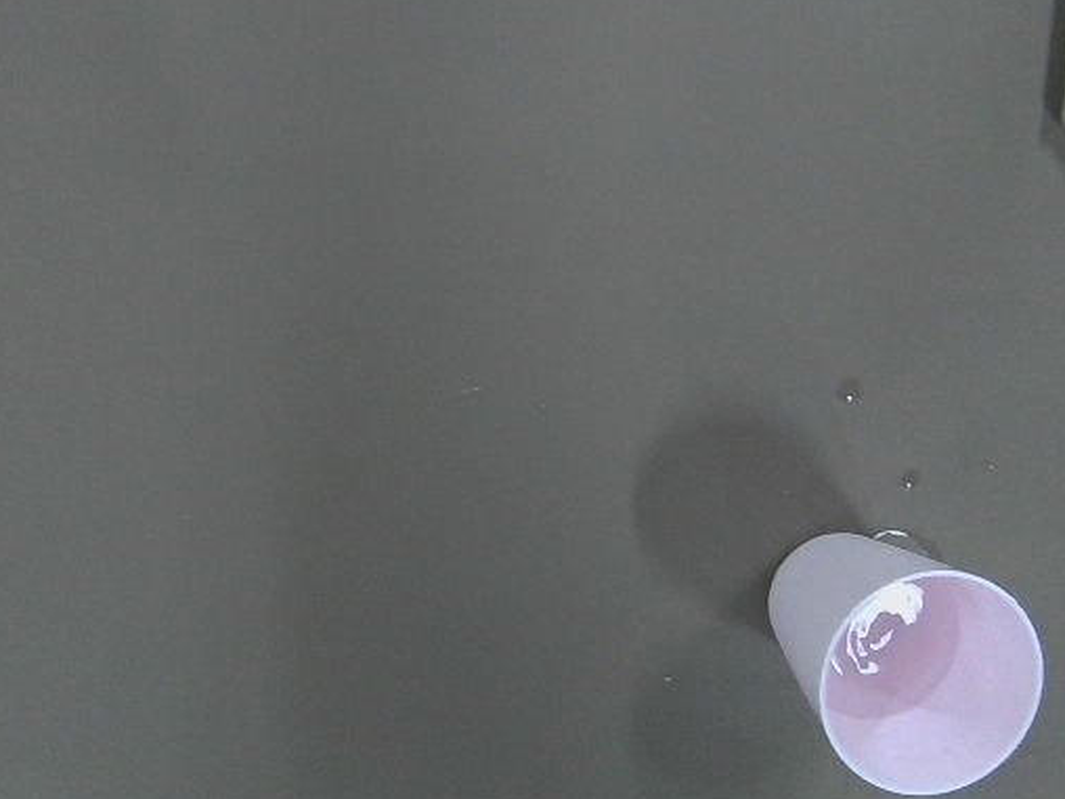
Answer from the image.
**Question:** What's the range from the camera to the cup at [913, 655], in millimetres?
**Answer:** roughly 381 mm

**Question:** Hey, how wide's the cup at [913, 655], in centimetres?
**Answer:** roughly 7.6 cm

